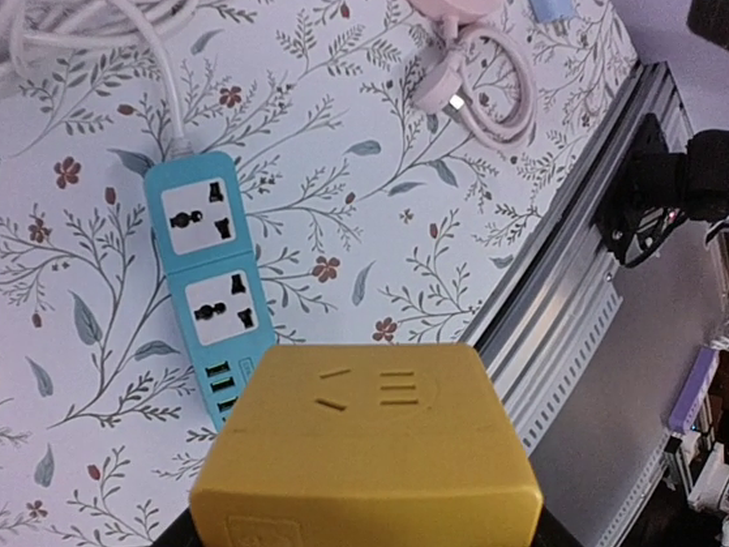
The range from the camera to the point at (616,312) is 17.8 in.
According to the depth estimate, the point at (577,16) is 15.0 in from the camera.
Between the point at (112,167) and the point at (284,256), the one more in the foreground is the point at (112,167).
